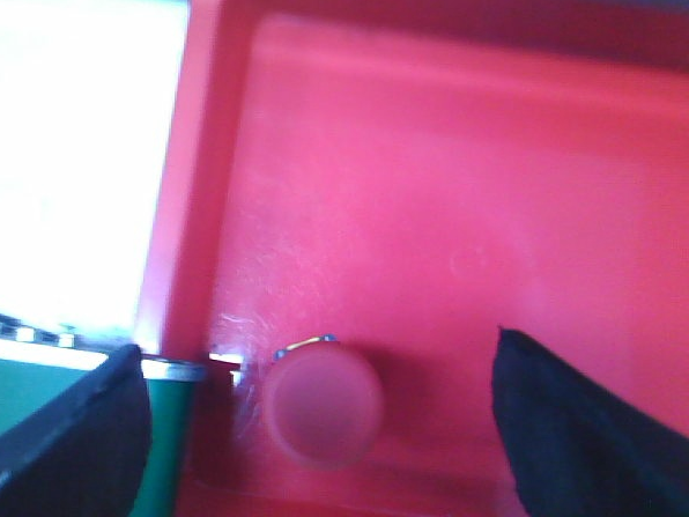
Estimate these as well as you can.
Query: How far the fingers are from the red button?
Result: 63mm.
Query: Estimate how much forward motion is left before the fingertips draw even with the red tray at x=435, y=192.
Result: 156mm.
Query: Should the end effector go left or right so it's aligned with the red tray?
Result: Right.
